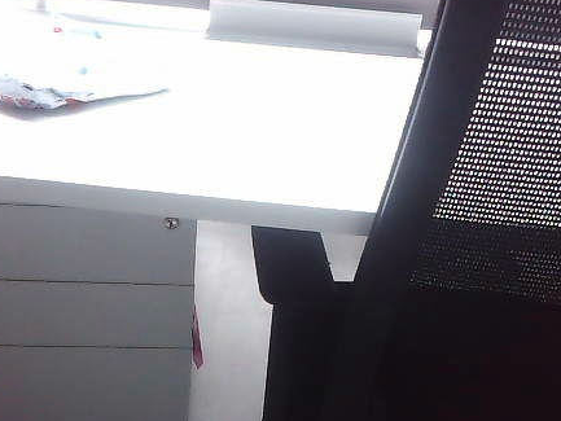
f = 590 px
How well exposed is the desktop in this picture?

The desktop is badly overexposed, so much of it is washed out to plain white.

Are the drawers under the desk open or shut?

The drawers under the desk are shut.

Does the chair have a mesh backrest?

Yes, the chair's backrest is made of mesh.

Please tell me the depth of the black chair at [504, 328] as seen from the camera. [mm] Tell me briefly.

That's 502 mm.

